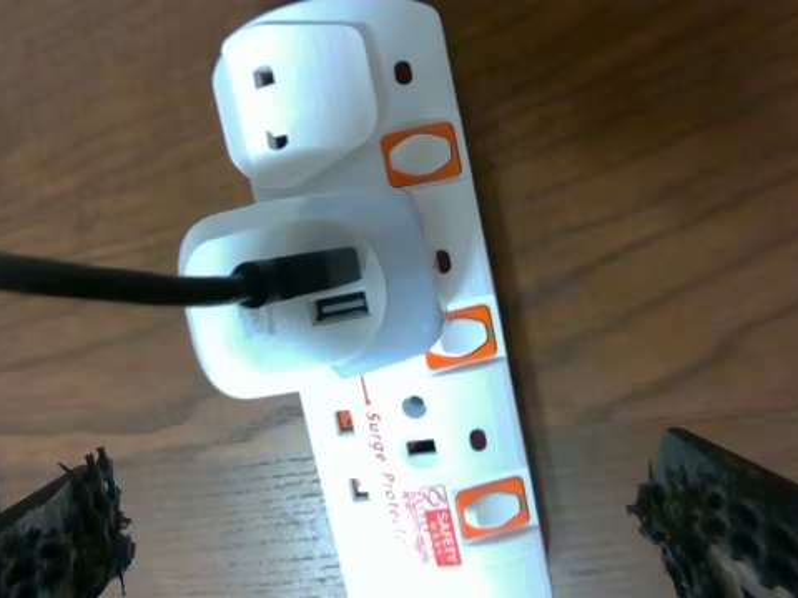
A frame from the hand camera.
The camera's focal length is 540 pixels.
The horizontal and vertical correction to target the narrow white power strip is 0.8 cm left and 6.2 cm up.
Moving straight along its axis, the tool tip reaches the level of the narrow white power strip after 9.3 cm.
